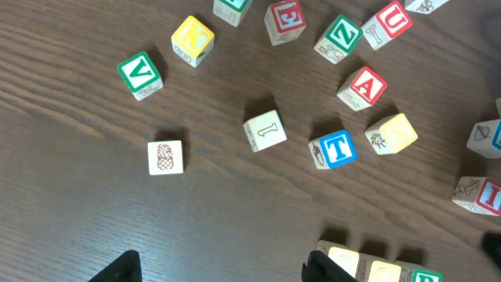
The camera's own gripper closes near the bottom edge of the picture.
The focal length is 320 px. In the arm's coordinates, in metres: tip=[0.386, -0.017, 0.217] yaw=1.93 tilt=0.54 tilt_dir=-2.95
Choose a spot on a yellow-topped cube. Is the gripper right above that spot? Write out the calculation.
Yellow-topped cube: at (193, 37)
Going straight down, the gripper lands at: (195, 207)
Offset right in the image ~ -0.007 m
Offset up in the image ~ 0.158 m
Image right, in the arm's axes = (cos(yaw), sin(yaw)) = (cos(1.93), sin(1.93)) = (-0.352, 0.936)
Image up, in the arm's axes = (-sin(yaw), cos(yaw)) = (-0.936, -0.352)
Move = offset right * image right + offset up * image up = -0.007 * (-0.352, 0.936) + 0.158 * (-0.936, -0.352) = (-0.145, -0.062) m
Goal = tip + move = (0.386, -0.017) + (-0.145, -0.062) = (0.241, -0.079) m
Length of the move = sqrt((-0.145)**2 + (-0.062)**2) = 0.158 m
Lined up (within 0.02 m)? 0.158 >= 0.02, so no
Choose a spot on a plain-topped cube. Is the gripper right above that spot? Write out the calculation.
Plain-topped cube: at (264, 131)
Going straight down, the gripper lands at: (195, 207)
Offset right in the image ~ 0.061 m
Offset up in the image ~ 0.072 m
Image right, in the arm's axes = (cos(yaw), sin(yaw)) = (cos(1.93), sin(1.93)) = (-0.352, 0.936)
Image up, in the arm's axes = (-sin(yaw), cos(yaw)) = (-0.936, -0.352)
Move = offset right * image right + offset up * image up = 0.061 * (-0.352, 0.936) + 0.072 * (-0.936, -0.352) = (-0.089, 0.032) m
Goal = tip + move = (0.386, -0.017) + (-0.089, 0.032) = (0.297, 0.015) m
Length of the move = sqrt((-0.089)**2 + 0.032**2) = 0.095 m
Lined up (within 0.02 m)? 0.095 >= 0.02, so no
